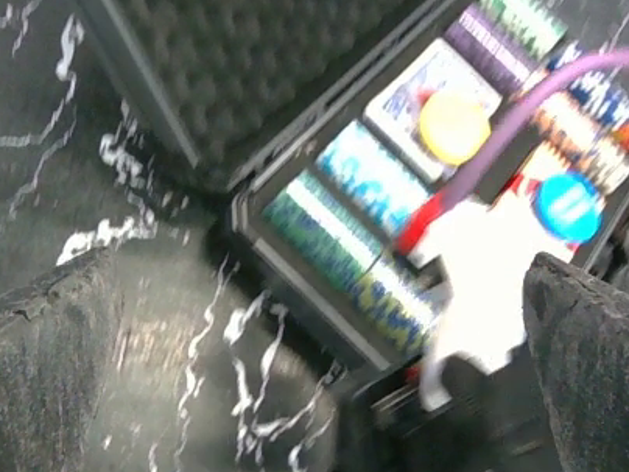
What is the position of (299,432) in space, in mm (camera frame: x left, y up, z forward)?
(9, -120, 424)

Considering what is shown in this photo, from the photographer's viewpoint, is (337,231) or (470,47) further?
(470,47)

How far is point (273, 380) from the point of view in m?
0.427

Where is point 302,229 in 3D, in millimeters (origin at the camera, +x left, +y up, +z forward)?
(7, 4, 395)

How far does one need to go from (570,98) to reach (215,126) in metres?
0.279

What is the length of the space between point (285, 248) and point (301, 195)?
0.032 m

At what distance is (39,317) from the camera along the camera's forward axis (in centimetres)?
11.0

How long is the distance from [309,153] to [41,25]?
0.197 m

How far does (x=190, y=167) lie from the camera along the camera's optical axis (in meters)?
0.374

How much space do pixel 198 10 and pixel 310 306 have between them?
182mm

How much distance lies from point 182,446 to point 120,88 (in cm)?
20.6

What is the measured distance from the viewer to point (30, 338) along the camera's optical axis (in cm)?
10.7

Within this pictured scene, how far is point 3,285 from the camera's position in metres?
0.388

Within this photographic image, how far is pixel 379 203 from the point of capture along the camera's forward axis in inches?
16.41

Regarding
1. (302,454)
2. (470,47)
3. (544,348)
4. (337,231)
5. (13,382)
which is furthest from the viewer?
(470,47)

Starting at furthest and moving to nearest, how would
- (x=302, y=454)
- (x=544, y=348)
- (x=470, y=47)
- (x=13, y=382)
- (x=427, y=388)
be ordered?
1. (x=470, y=47)
2. (x=302, y=454)
3. (x=427, y=388)
4. (x=544, y=348)
5. (x=13, y=382)

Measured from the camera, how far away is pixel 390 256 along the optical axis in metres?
0.406

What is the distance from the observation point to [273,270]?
399 mm

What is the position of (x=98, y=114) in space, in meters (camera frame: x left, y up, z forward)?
(0.139, 0.079, 0.434)

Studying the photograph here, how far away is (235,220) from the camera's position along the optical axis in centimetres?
39.3

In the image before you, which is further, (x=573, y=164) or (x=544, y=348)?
(x=573, y=164)

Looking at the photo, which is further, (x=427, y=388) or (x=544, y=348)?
(x=427, y=388)

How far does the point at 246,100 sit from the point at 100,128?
99 millimetres
